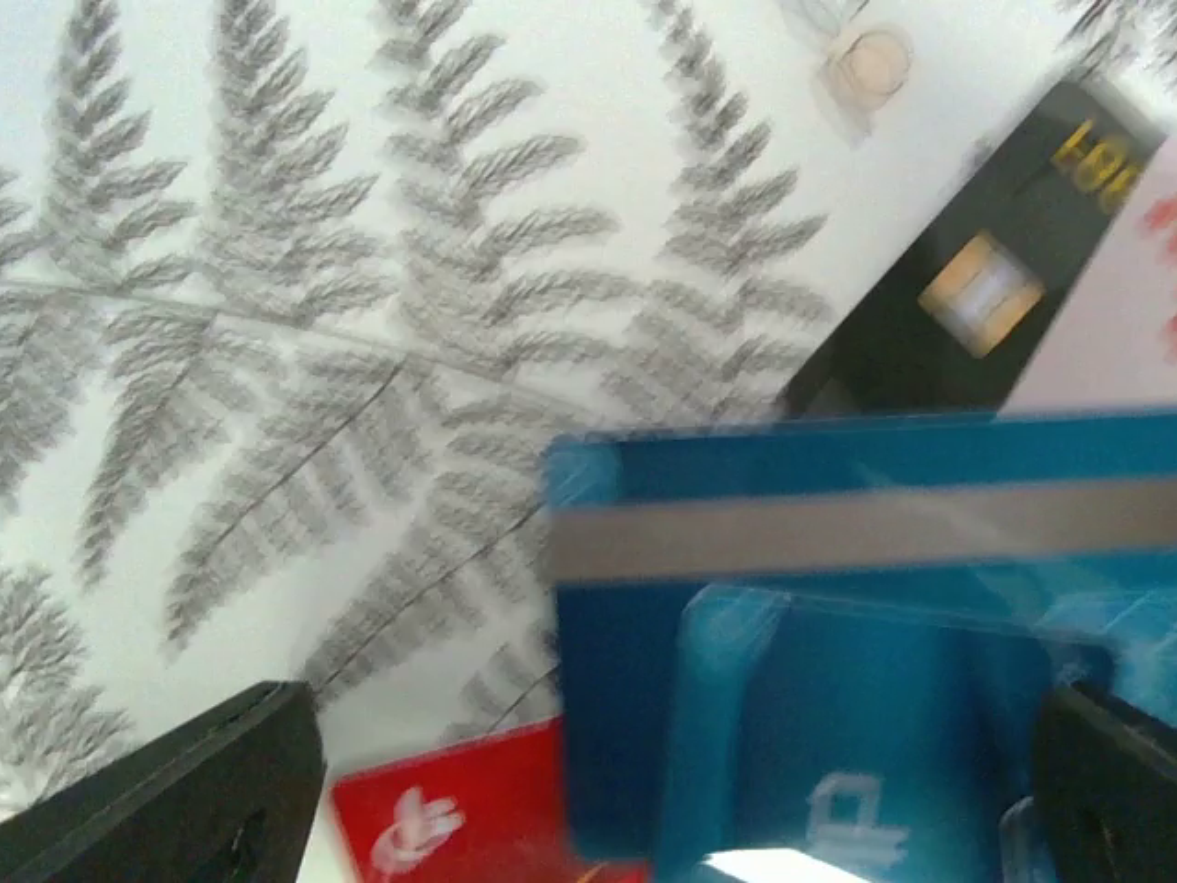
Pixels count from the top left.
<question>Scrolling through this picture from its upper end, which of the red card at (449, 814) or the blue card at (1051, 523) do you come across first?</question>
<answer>The blue card</answer>
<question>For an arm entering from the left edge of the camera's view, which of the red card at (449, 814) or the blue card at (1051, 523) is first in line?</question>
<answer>The red card</answer>
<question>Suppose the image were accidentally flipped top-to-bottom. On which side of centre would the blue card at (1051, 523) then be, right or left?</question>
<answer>Right</answer>
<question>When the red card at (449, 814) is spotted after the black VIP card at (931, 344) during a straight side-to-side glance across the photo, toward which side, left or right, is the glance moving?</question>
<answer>Left</answer>
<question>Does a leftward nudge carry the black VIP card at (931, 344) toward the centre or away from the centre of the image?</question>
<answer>Toward the centre</answer>
